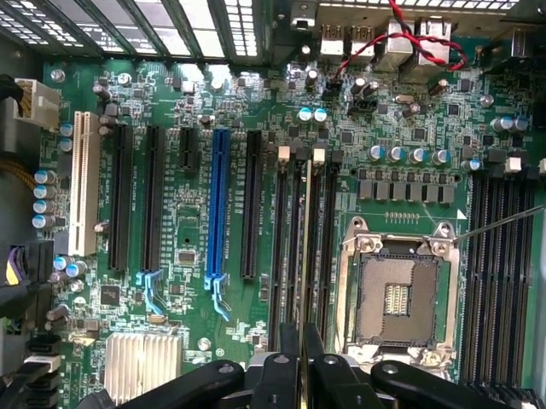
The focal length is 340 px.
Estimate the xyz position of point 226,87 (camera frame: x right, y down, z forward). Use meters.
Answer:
(-0.029, -0.077, 0.212)

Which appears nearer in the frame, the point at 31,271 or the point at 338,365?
the point at 338,365

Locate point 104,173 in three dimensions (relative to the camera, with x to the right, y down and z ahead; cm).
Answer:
(-10.6, -2.2, 21.0)

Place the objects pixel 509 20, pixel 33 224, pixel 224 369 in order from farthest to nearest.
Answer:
1. pixel 33 224
2. pixel 509 20
3. pixel 224 369

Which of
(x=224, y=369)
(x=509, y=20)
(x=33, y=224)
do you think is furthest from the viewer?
(x=33, y=224)

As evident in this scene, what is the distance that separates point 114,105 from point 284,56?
111 millimetres

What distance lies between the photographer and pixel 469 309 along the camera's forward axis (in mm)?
209

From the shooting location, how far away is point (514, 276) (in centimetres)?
21.3

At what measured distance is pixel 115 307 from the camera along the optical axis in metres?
0.213

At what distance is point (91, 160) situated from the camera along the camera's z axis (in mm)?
200

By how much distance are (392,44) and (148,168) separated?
15.8 centimetres

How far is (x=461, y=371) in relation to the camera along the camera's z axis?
0.214 m

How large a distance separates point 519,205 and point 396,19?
0.456 feet

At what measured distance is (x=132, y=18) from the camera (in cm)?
16.3

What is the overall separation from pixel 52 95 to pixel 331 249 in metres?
0.195

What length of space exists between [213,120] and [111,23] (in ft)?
0.240

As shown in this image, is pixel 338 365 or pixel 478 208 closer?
pixel 338 365

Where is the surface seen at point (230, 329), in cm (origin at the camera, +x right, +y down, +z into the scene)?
(-2.7, 7.7, 21.4)

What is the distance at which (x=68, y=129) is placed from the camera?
0.204 metres

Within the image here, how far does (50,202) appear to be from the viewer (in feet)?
0.682

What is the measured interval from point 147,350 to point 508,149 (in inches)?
10.28

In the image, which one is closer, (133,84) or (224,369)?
(224,369)

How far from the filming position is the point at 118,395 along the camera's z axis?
0.206m
